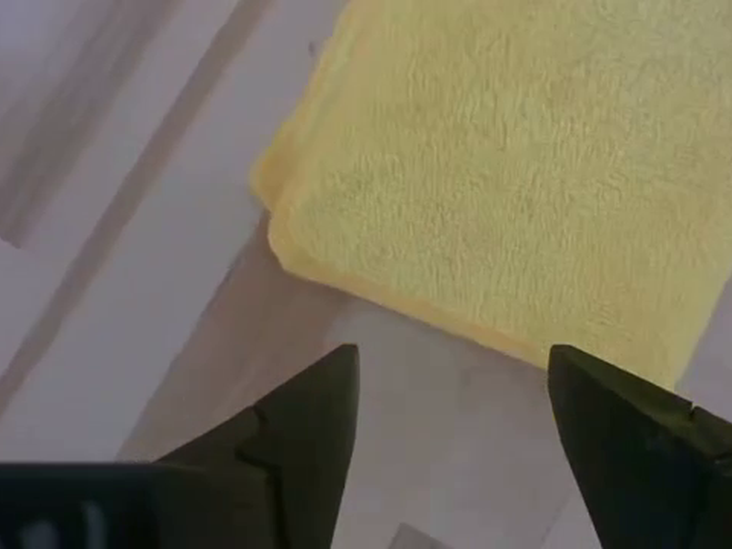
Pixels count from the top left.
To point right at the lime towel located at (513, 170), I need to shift 0.9 in to the right and 1.2 in up.
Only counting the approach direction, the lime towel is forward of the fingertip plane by 2.7 in.
